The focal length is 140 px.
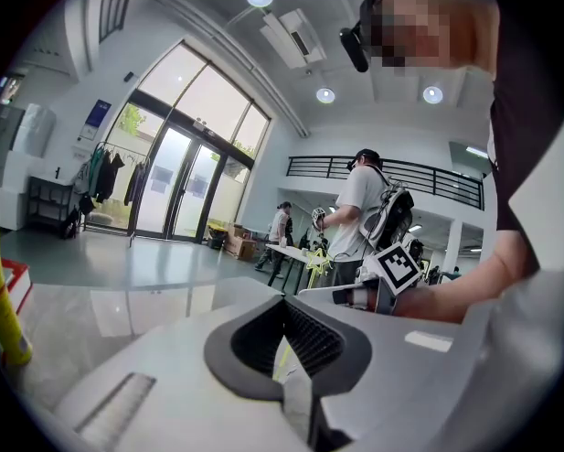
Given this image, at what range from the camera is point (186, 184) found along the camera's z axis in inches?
104.95

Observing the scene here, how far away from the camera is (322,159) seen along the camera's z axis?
166.38 inches

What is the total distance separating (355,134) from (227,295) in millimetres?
5260

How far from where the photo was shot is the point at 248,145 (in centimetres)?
370.9

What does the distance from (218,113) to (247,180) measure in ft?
6.625

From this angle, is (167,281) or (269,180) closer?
(167,281)

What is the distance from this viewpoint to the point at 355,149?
3657 mm

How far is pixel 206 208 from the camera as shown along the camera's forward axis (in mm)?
3154

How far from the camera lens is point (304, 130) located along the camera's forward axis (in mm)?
4474

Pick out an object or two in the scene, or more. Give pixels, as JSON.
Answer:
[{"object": "star", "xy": [318, 258]}]

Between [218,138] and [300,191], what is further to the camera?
[300,191]

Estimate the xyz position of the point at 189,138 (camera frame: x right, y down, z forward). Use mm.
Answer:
(-2030, -1930, 2407)

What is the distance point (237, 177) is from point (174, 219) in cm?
197.9

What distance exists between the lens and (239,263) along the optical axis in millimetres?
2936

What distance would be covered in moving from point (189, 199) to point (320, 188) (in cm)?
348.6

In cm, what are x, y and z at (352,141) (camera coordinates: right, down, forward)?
(224.5, -270.9, 373.2)

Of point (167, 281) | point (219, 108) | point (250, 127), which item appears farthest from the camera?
point (250, 127)

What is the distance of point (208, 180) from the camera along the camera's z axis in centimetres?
307.4
